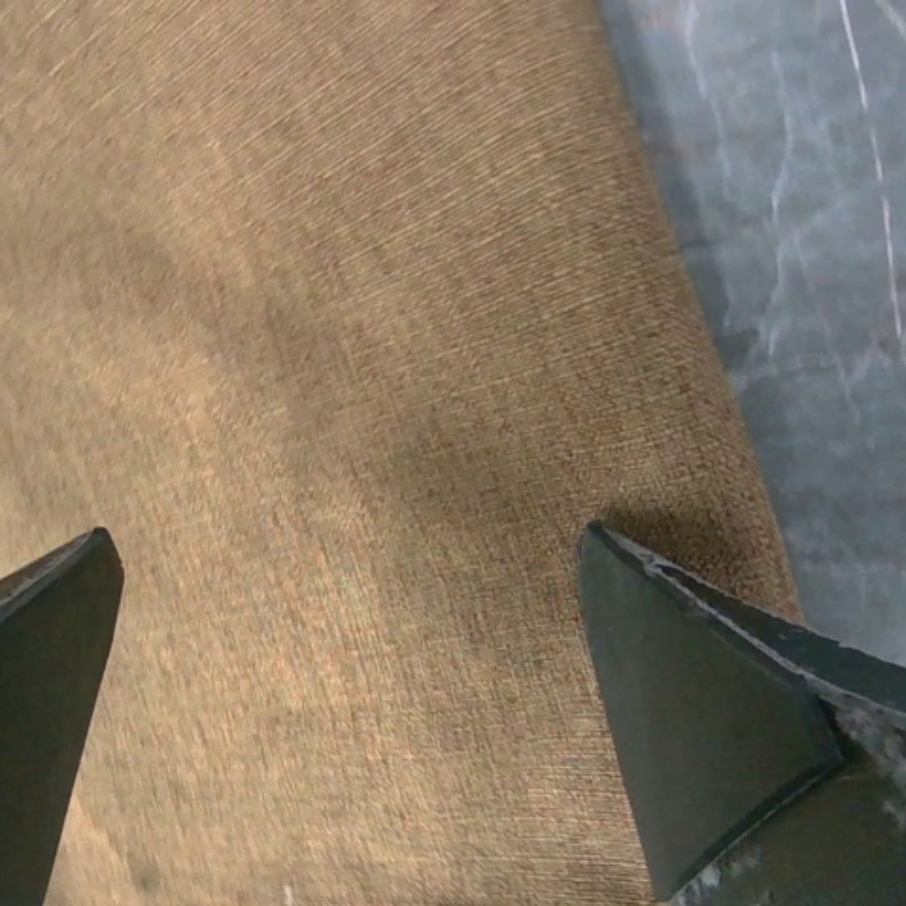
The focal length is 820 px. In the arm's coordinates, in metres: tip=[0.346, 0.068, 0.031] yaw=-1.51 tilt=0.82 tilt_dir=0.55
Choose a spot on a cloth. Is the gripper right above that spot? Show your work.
Cloth: pixel (285, 331)
Spot straight below the gripper: (405, 515)
Gap right in the picture: about -0.027 m
Gap up in the picture: about 0.038 m
Picture right, in the arm's axes = (cos(yaw), sin(yaw)) = (cos(-1.51), sin(-1.51)) = (0.061, -0.998)
Picture up, in the arm's axes = (-sin(yaw), cos(yaw)) = (0.998, 0.061)
Move = gap right * picture right + gap up * picture up = -0.027 * (0.061, -0.998) + 0.038 * (0.998, 0.061) = (0.036, 0.029) m
New position = tip + move = (0.346, 0.068) + (0.036, 0.029) = (0.382, 0.097) m
Distance to move = sqrt(0.036^2 + 0.029^2) = 0.046 m
Lined up (within 0.02 m)? 0.046 >= 0.02, so no
